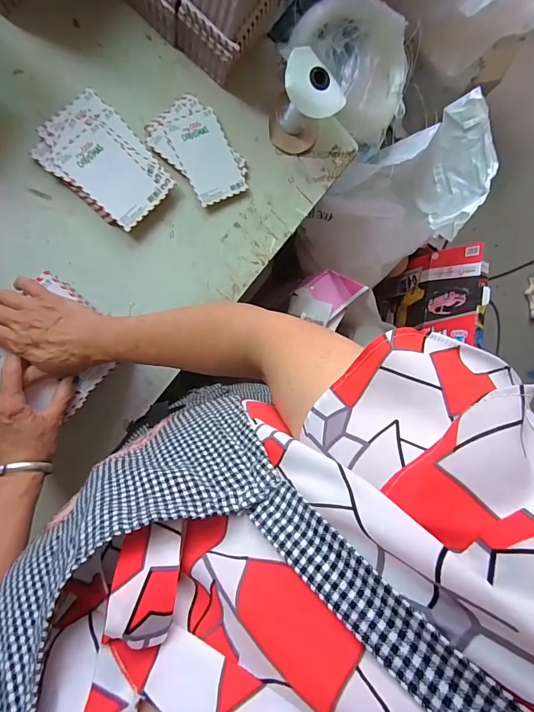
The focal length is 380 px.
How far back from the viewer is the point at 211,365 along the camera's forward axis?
1.093ft

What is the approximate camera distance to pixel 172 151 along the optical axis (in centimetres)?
54.6

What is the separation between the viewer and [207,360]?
334 mm

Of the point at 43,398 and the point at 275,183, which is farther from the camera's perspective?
the point at 275,183

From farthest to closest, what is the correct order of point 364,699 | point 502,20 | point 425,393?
1. point 502,20
2. point 425,393
3. point 364,699

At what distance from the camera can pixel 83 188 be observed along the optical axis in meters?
0.50

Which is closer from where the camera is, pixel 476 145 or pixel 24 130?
pixel 24 130

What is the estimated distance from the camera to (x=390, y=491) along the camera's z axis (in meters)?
0.16

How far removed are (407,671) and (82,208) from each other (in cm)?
57.8

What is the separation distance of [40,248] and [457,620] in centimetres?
57.6

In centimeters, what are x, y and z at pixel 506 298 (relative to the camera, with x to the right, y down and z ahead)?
(110.9, -26.5, 175.9)

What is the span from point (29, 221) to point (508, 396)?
1.878 feet

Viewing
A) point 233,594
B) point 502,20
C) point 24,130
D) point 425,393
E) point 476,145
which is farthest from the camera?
point 502,20

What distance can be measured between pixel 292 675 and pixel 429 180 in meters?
1.14

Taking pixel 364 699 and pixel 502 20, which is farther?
pixel 502 20

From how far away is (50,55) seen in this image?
1.637 ft

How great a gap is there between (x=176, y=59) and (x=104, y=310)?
1.240 ft

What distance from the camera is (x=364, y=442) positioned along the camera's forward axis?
180 mm

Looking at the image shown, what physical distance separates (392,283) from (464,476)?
1250 mm

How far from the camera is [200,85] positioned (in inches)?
22.11

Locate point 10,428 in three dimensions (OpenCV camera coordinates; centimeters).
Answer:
(-26.7, 7.5, 39.2)

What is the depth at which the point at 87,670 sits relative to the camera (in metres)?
0.16

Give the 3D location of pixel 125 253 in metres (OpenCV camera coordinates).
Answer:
(-0.200, -0.144, 0.538)
